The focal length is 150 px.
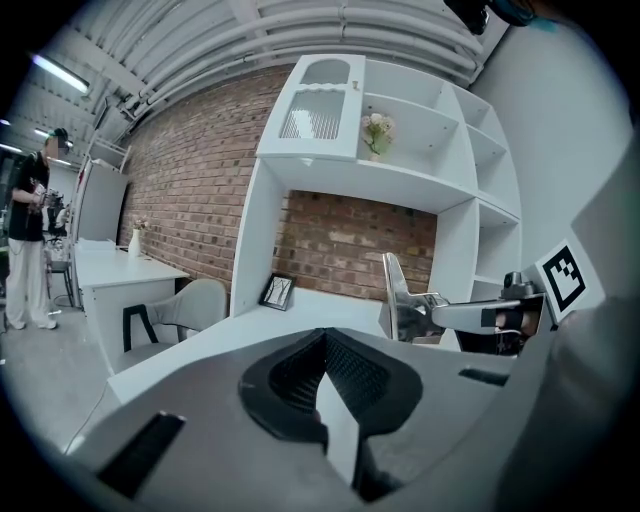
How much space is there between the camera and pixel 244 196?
73.8 centimetres

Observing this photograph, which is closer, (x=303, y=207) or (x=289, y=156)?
(x=289, y=156)

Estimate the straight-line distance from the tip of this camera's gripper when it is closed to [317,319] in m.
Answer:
0.468

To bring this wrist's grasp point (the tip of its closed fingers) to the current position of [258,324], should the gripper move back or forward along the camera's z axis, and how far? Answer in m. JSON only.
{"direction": "forward", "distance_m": 0.308}

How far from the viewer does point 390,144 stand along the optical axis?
498mm

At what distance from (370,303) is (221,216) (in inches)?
35.17

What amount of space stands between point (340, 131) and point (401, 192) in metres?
0.291

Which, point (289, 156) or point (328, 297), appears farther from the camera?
point (328, 297)

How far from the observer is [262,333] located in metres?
0.376

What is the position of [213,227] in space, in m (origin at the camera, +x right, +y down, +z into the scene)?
(-0.624, -0.163, 0.760)

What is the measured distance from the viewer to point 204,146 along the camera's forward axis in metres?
0.779

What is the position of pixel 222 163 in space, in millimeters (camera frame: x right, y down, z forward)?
(-615, -574, 757)

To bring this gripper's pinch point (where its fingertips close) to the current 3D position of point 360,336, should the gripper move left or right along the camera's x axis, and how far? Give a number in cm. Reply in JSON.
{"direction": "right", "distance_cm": 1.9}

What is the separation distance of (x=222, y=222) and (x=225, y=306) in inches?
18.05

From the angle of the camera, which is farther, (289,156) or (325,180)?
(325,180)

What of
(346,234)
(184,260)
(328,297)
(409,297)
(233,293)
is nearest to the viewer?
(409,297)

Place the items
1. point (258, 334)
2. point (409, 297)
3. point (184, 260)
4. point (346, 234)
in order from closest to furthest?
point (409, 297) → point (258, 334) → point (346, 234) → point (184, 260)

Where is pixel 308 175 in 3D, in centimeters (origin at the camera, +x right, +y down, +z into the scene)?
(-4.5, -28.0, 48.9)

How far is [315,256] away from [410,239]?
45.9 centimetres

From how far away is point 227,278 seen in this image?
750 mm

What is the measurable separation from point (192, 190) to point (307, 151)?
932 millimetres

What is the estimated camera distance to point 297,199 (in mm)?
707

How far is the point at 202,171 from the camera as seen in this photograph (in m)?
0.775

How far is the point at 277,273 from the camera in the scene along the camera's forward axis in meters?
0.653

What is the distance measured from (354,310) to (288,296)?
10.93 inches

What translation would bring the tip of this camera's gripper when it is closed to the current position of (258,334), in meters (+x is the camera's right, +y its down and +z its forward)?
(-0.180, 0.163, 0.258)

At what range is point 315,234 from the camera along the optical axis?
2.294 feet
